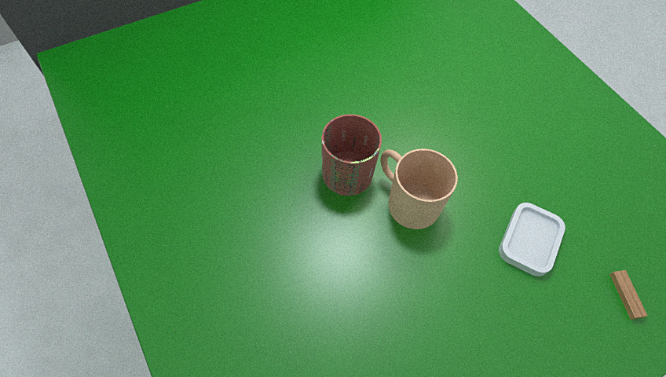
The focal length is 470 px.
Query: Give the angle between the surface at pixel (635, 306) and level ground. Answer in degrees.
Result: 1
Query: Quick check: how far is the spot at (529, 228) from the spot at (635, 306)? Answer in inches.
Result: 6.3
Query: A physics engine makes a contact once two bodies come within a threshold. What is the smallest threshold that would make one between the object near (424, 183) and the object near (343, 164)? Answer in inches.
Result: 0.2
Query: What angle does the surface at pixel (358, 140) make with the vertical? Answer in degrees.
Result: 2
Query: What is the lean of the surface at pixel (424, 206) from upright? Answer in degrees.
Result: 1
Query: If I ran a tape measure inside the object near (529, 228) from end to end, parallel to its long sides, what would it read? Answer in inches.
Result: 3.2
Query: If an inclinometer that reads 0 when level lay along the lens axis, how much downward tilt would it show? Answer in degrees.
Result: 60
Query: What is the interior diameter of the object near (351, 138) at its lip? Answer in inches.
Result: 3.0
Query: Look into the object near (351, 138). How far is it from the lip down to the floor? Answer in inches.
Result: 3.3
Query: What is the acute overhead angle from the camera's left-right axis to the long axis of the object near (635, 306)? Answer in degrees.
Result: 81
